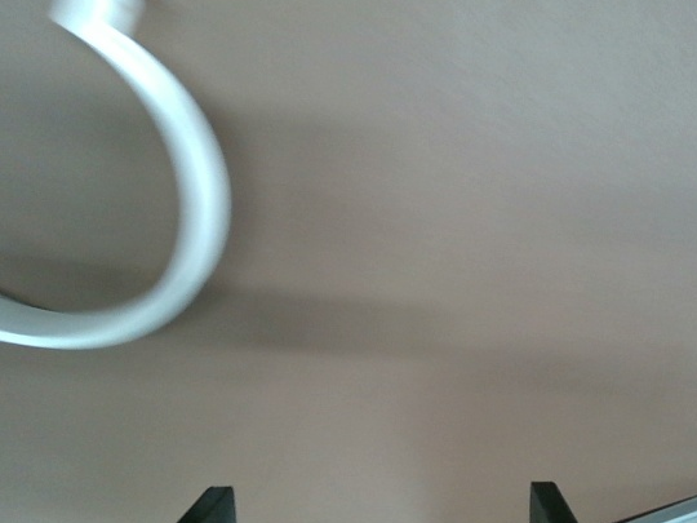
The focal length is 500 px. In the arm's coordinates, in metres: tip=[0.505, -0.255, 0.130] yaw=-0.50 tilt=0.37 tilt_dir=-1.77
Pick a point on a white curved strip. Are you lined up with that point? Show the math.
White curved strip: at (101, 17)
Going straight down, the gripper lands at: (370, 313)
Offset right in the picture ≈ -0.103 m
Offset up in the picture ≈ 0.149 m
Picture right, in the arm's axes = (cos(yaw), sin(yaw)) = (cos(-0.50), sin(-0.50)) = (0.878, -0.479)
Picture up, in the arm's axes = (-sin(yaw), cos(yaw)) = (0.479, 0.878)
Move = offset right · picture right + offset up · picture up = -0.103 · (0.878, -0.479) + 0.149 · (0.479, 0.878) = (-0.019, 0.180) m
New position = tip + move = (0.505, -0.255) + (-0.019, 0.180) = (0.486, -0.075) m
Distance to move = √((-0.019)² + 0.180²) = 0.181 m
Lined up (within 0.02 m)? 0.181 ≥ 0.02, so no
